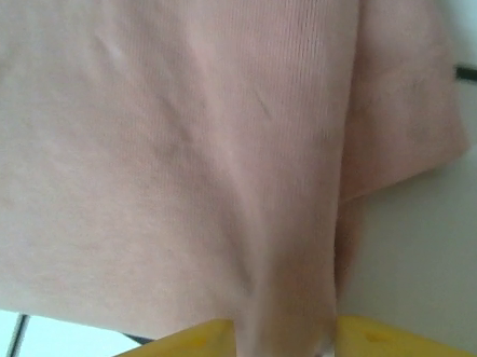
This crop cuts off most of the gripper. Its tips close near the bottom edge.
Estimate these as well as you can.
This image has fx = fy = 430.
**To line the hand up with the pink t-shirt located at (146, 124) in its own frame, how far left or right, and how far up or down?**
0.043 metres to the left, then 0.029 metres up

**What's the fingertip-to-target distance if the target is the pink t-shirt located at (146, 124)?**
0.078 metres

